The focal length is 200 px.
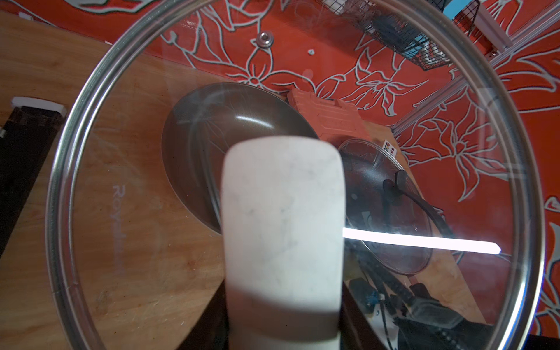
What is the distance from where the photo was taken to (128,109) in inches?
14.24

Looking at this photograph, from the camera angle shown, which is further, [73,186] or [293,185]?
[73,186]

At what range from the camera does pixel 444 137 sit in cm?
76.1

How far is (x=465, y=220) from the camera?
694 millimetres

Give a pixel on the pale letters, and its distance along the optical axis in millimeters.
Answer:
(117,208), 287 millimeters

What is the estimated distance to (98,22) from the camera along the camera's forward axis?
393 mm

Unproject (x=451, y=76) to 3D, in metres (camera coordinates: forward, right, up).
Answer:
(0.720, 0.619, 0.319)

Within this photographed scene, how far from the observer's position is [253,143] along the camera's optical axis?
6.5 centimetres

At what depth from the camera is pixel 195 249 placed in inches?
12.22

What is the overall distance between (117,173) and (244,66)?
15.00 inches

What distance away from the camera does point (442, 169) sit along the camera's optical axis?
76.4 centimetres

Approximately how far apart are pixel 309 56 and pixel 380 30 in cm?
21.0

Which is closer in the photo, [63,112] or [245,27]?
[63,112]

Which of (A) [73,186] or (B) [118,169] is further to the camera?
(B) [118,169]

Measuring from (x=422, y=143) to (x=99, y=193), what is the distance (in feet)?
3.356

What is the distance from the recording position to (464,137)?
0.707 m

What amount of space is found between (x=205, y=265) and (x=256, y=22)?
48.1cm

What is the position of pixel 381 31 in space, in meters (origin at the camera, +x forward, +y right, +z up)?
(0.375, 0.188, 0.247)

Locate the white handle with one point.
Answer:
[282, 212]

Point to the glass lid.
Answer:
(136, 145)
